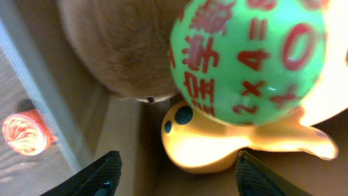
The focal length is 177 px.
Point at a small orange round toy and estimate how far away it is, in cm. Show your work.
Pixel: (24, 133)
Edges: (13, 114), (40, 153)
Size in the image = √((40 − 13)² + (153 − 114)²) = 47 px
Physical size ≈ 5.2 cm
Depth = focal length × physical size / size in the image = 177 × 5.2 / 47 = 19.6 cm
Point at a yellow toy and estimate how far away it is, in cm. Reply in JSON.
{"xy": [228, 147], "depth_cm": 10.6}
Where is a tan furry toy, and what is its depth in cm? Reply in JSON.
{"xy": [120, 49], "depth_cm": 8.7}
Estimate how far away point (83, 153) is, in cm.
10.1
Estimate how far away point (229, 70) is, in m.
0.063
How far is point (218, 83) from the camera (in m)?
0.067
